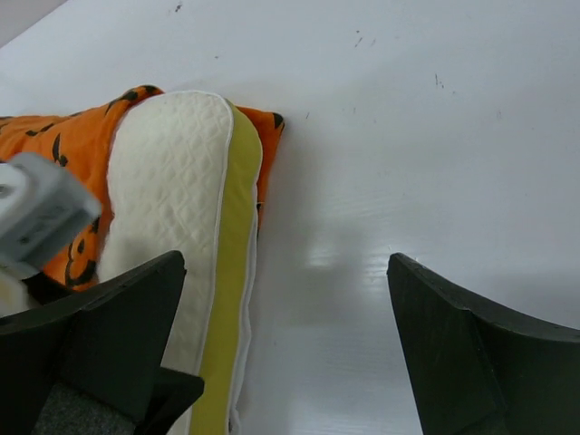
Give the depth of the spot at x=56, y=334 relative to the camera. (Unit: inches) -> Roughly 2.9 in
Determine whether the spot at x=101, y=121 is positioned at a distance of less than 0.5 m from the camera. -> Yes
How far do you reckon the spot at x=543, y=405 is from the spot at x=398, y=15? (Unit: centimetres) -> Roughly 32.6 cm
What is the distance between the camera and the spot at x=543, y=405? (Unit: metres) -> Roughly 0.061 m
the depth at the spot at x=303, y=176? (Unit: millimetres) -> Roughly 328 mm
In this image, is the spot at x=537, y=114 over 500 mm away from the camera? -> No
